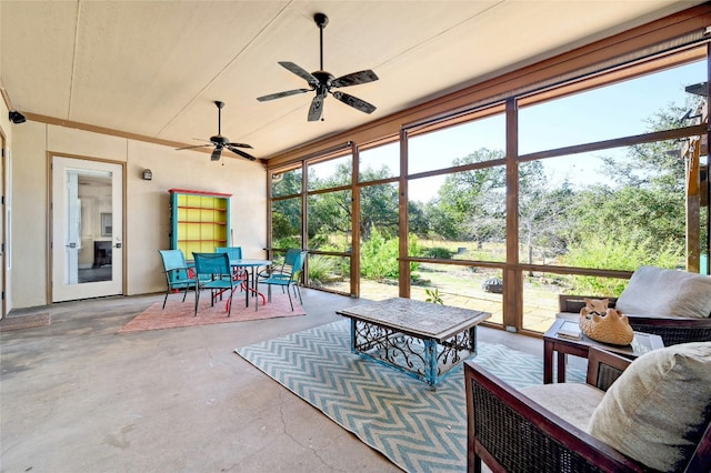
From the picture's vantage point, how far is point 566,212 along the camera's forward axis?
326 centimetres

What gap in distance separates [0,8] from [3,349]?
3039 millimetres

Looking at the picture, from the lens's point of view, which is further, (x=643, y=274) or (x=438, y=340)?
(x=643, y=274)

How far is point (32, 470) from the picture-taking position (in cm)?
146

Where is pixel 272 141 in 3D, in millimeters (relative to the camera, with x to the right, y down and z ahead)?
(-1666, -1912, 6082)

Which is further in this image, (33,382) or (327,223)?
(327,223)

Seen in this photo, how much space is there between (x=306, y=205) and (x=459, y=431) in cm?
534

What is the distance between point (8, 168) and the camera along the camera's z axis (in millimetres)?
4156

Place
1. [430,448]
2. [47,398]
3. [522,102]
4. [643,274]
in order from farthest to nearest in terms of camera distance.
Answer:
1. [522,102]
2. [643,274]
3. [47,398]
4. [430,448]

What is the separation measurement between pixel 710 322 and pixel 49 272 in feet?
24.9

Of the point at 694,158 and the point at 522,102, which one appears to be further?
the point at 522,102

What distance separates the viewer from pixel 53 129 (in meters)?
4.82

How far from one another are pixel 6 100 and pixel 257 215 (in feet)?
13.9

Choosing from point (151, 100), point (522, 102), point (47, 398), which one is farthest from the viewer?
point (151, 100)

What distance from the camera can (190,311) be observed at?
4.34 metres

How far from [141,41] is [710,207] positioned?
17.4 ft

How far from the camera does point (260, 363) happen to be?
8.61ft

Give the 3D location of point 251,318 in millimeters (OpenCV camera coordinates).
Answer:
(-1381, 1085, 4016)

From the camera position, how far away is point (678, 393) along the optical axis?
729mm

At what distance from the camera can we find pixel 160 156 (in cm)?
590

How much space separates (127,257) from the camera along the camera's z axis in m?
5.52

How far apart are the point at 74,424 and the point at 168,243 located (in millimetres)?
4743

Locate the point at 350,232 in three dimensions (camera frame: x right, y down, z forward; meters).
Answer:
(-0.09, -0.07, 5.55)
